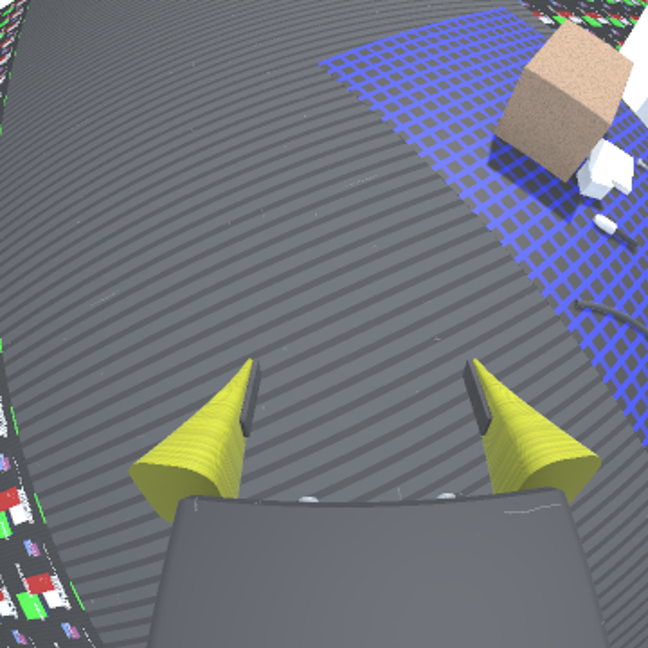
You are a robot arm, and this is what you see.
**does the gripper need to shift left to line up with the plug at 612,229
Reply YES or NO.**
NO.

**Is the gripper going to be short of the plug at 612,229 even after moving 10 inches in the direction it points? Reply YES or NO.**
NO.

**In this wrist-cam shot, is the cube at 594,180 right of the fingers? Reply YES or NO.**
YES.

